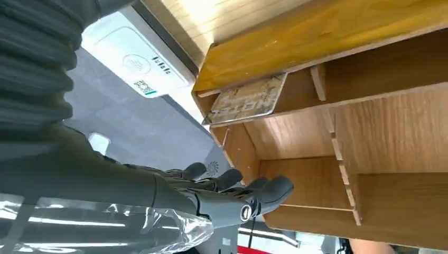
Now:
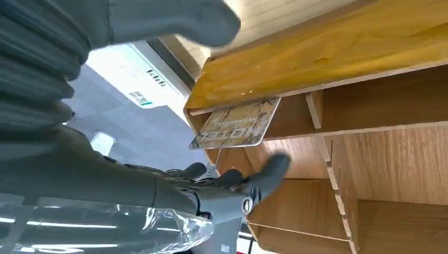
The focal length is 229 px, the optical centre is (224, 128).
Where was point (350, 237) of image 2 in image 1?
[354, 206]
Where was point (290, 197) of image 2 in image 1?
[295, 175]
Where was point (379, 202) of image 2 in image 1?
[379, 175]
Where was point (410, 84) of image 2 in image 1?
[407, 55]
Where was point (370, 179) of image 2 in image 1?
[370, 153]
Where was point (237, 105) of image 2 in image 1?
[245, 83]
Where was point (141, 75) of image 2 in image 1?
[147, 63]
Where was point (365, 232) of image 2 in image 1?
[367, 202]
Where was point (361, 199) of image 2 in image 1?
[361, 174]
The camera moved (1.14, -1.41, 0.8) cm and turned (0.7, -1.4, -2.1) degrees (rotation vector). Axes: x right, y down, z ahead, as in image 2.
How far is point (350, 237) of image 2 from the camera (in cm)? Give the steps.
Match in image 1: (354, 206)
Lens distortion: small
Without the rotation = (354, 206) rotated by (-0.7, 1.4, 2.1) degrees = (359, 215)
Parallax in y = 215 - 237 = -22 px
Pixels from centre = 215 - 128 = 87 px
Depth = (focal length · move down - pixels from centre · move ahead) / parallax = (229 · (-1.41) - 87 · 0.8) / (-22) = (-322.89 - 69.6) / (-22) = -392.49 / (-22) = 17.8 cm
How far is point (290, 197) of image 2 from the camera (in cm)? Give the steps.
Match in image 1: (295, 175)
Lens distortion: small
Without the rotation = (295, 175) rotated by (-0.7, 1.4, 2.1) degrees = (300, 181)
Parallax in y = 181 - 197 = -16 px
Pixels from centre = 181 - 128 = 53 px
Depth = (focal length · move down - pixels from centre · move ahead) / parallax = (229 · (-1.41) - 53 · 0.8) / (-16) = (-322.89 - 42.4) / (-16) = -365.29 / (-16) = 22.8 cm
